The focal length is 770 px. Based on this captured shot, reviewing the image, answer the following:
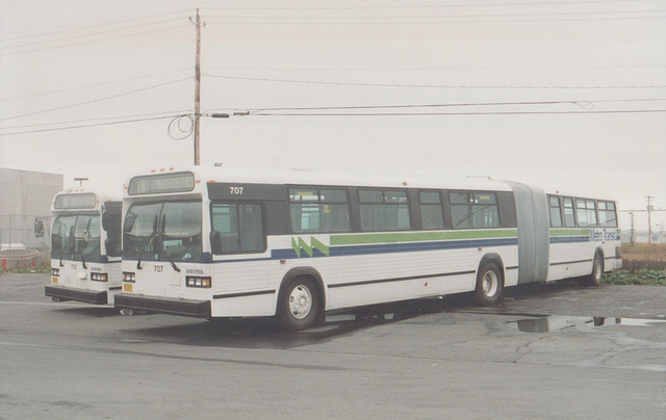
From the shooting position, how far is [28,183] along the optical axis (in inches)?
2783

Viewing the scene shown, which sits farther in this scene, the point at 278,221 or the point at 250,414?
the point at 278,221

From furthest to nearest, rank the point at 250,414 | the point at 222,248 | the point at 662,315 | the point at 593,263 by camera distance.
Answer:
1. the point at 593,263
2. the point at 662,315
3. the point at 222,248
4. the point at 250,414

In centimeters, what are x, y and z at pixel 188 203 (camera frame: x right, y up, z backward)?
(-241, 11, -1277)

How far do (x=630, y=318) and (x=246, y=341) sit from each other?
25.9ft

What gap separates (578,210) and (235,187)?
548 inches

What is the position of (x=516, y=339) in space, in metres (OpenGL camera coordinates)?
(3.02, -2.13, -12.58)

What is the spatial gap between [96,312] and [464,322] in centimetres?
860

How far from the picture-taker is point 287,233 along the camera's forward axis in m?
13.5

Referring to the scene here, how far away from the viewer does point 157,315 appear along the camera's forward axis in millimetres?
16953

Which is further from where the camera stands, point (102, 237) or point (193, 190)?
point (102, 237)

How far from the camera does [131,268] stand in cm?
1356

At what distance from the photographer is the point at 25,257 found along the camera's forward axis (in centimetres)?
3531

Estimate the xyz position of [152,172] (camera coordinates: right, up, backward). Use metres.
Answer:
(-3.20, 0.67, -13.54)

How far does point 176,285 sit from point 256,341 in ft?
5.36

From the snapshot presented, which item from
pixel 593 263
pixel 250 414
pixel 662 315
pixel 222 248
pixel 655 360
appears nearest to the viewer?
pixel 250 414

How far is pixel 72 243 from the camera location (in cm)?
1689

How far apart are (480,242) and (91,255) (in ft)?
29.2

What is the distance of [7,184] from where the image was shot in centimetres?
6794

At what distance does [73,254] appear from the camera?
663 inches

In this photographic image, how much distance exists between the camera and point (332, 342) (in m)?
12.6

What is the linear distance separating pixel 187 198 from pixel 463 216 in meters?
7.53

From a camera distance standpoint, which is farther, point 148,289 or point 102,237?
point 102,237
